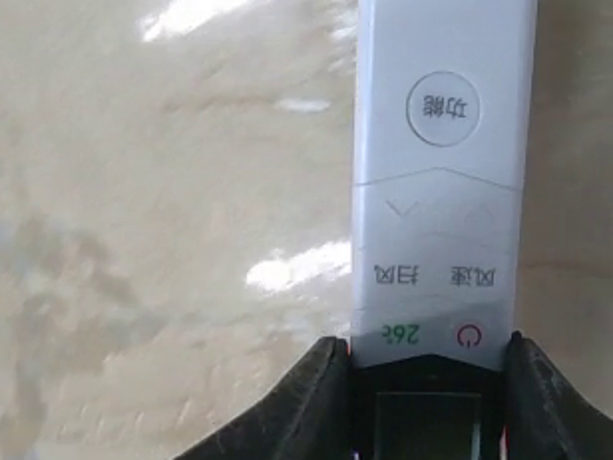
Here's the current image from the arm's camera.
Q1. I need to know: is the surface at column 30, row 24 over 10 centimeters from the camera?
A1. yes

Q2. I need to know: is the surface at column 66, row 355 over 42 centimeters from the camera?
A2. no

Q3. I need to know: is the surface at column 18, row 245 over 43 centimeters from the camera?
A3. no

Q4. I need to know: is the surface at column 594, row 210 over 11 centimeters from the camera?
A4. yes

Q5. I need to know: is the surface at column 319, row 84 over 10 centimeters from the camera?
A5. yes

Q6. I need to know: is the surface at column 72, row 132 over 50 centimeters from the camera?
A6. no

